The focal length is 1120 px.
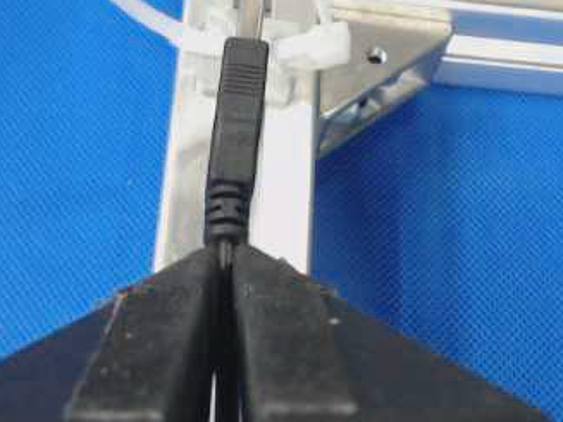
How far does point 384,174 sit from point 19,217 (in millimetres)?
75

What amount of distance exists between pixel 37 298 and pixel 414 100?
9.0 cm

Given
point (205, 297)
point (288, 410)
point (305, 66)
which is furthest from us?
point (305, 66)

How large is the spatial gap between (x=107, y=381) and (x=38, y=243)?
12.3cm

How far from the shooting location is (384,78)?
219 mm

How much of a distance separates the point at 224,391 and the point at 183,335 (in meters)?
0.018

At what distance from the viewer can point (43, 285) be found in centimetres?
21.5

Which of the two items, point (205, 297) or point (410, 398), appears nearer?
point (410, 398)

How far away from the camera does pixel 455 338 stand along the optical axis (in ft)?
0.710

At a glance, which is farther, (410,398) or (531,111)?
(531,111)

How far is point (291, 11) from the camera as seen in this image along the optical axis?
21.7 centimetres

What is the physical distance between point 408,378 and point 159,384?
2.3cm

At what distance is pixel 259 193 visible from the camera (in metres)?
0.199

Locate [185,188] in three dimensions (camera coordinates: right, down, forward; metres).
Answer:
(-0.017, -0.004, 0.200)

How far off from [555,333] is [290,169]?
6.2cm

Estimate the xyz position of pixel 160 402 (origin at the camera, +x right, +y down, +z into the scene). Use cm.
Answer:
(-1.1, 1.7, 9.8)

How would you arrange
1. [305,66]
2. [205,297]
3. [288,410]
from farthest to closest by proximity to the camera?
[305,66] > [205,297] > [288,410]

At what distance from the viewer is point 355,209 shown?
22.9 centimetres

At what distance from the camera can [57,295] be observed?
0.214m

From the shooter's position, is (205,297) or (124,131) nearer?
(205,297)

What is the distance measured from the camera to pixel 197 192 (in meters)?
0.199

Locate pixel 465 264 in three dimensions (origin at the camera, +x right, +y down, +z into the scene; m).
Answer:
(0.037, 0.011, 0.224)

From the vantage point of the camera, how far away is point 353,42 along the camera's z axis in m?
0.221
